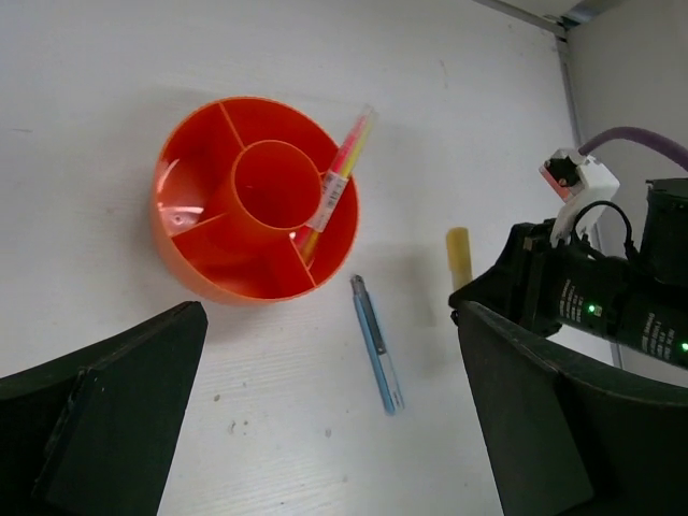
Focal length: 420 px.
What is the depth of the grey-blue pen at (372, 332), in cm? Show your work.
Real size ≈ 14.1 cm
Edges: (355, 275), (396, 412)
Size in pixels = √((396 - 355)² + (412 - 275)²) = 143 px
Distance = focal length · real size / size in pixels = 420 · 14.1 / 143 = 41.4 cm
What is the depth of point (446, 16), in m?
0.562
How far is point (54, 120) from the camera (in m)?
0.320
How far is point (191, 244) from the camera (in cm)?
29.7
